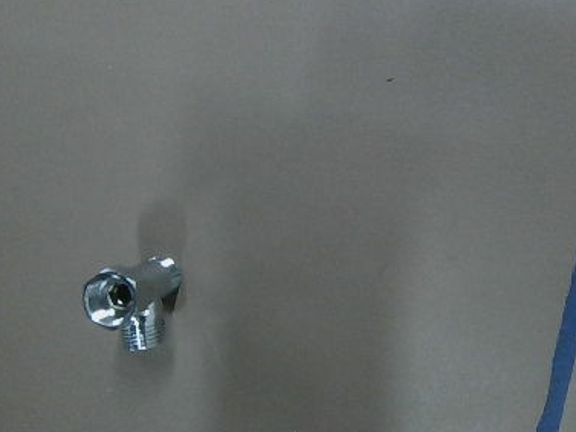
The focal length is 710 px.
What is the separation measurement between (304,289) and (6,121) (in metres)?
0.18

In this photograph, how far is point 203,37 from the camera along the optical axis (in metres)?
0.35

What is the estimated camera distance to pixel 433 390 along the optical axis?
0.34 metres

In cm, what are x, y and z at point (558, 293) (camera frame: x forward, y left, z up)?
(32.7, -12.8, -3.7)

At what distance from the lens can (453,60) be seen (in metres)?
0.33

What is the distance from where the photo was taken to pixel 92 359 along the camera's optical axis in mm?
381

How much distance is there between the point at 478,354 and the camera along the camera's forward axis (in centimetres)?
33.8

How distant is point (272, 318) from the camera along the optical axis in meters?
0.36

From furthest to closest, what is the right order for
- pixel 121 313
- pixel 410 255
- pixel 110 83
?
pixel 110 83
pixel 410 255
pixel 121 313

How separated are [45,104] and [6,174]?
0.04 metres

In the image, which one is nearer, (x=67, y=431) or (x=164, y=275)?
(x=164, y=275)

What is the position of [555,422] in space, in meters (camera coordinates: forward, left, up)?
(0.333, -0.127, -0.099)

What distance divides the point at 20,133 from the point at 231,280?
5.27 inches

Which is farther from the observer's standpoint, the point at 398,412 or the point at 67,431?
the point at 67,431

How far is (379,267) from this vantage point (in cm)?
34.5

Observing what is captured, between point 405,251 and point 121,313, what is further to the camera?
point 405,251

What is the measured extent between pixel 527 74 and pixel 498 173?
49 millimetres

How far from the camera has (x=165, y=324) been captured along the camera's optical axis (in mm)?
372

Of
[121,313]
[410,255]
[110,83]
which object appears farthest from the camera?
[110,83]

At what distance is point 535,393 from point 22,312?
0.864 ft

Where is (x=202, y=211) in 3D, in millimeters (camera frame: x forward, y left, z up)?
(362, 43, 3)

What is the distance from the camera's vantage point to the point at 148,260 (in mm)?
369

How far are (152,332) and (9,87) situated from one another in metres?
0.15
